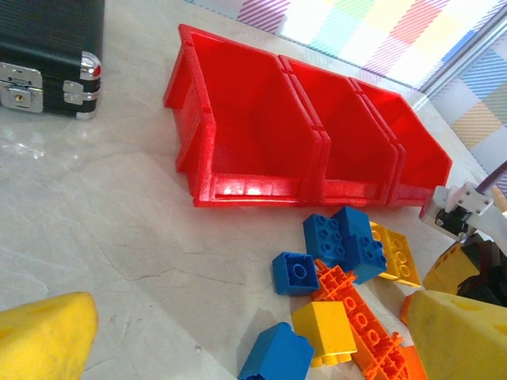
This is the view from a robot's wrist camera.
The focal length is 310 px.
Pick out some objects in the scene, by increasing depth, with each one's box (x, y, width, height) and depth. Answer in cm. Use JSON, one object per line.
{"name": "blue toy block", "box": [238, 322, 76, 58], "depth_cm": 20.7}
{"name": "black case", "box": [0, 0, 105, 120], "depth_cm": 22.5}
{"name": "yellow toy block", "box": [292, 302, 65, 65], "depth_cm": 23.6}
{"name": "orange toy block", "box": [311, 260, 99, 120], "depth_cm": 25.3}
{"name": "blue toy block", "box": [273, 252, 47, 43], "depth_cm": 26.3}
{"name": "blue toy block", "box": [332, 207, 55, 77], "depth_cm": 28.8}
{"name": "blue toy block", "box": [303, 214, 42, 54], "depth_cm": 30.7}
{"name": "yellow toy block", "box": [370, 222, 51, 65], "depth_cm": 33.7}
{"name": "red plastic bin", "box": [164, 25, 158, 182], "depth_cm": 37.4}
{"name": "red plastic bin", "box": [280, 56, 126, 150], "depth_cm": 39.6}
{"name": "red plastic bin", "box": [354, 80, 98, 126], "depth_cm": 44.7}

